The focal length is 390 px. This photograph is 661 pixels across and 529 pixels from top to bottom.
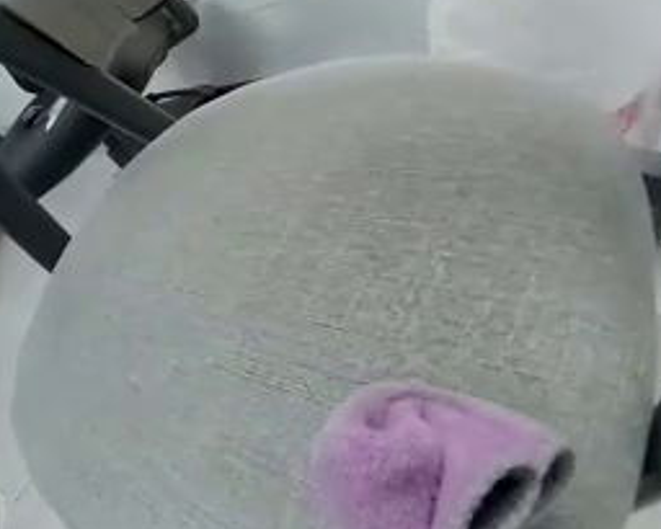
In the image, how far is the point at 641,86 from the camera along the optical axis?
365 millimetres

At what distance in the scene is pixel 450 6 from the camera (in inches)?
15.47

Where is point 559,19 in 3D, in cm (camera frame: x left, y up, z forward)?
(-21.7, 26.9, 34.5)

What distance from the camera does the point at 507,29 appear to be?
373mm

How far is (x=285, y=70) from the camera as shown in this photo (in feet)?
3.57

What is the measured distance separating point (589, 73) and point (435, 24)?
0.597 ft

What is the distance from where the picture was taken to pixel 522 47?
0.38 meters

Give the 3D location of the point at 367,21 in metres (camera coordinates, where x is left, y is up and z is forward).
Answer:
(-0.063, 0.551, 0.855)

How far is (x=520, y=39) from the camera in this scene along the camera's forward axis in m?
0.37

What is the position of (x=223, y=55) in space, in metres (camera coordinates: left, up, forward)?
(0.321, 0.608, 1.135)

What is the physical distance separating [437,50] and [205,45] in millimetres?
920

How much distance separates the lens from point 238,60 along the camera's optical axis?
1.13m

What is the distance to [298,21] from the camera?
3.080 feet

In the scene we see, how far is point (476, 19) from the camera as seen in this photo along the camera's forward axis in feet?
1.25
